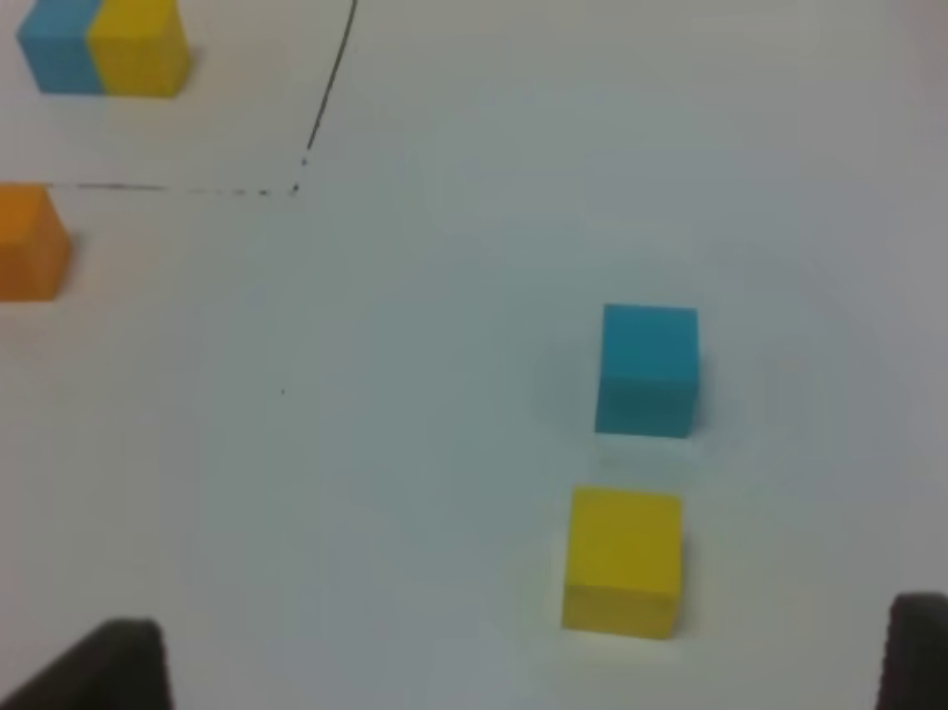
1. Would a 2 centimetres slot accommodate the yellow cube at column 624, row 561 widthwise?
nope
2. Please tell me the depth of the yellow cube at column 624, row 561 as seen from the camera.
Somewhere near 13.9 inches.
